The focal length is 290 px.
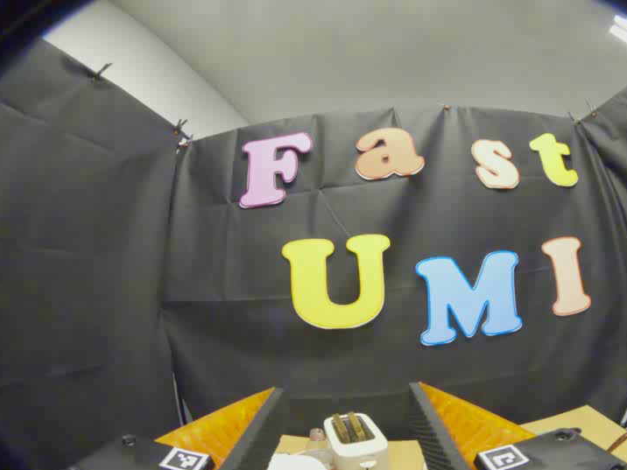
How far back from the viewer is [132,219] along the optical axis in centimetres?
89.6

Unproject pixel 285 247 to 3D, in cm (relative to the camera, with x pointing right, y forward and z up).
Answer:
(-9.4, 94.7, -4.6)

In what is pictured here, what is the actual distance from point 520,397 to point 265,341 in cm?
89.0

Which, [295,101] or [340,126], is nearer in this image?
[340,126]

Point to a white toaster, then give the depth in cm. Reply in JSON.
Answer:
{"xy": [357, 450], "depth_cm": 44.5}

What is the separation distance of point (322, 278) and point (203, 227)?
521mm

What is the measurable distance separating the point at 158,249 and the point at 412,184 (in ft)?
3.325

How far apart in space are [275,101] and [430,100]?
1.409 meters

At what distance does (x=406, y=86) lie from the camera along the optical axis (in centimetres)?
195.0

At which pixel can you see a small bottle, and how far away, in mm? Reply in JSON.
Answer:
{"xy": [317, 438], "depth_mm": 514}

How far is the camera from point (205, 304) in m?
0.937

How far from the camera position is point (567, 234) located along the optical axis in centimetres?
67.9

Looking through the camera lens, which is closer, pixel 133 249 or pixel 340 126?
pixel 133 249

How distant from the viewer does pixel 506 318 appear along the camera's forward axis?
27.04 inches

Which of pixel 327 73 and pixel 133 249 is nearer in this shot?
pixel 133 249

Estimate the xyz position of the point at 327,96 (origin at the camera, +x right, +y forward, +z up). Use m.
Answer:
(0.091, 2.251, 1.430)

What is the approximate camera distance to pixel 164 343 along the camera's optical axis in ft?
2.968

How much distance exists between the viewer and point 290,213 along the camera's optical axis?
3.266 feet

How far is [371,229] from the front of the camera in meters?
0.923
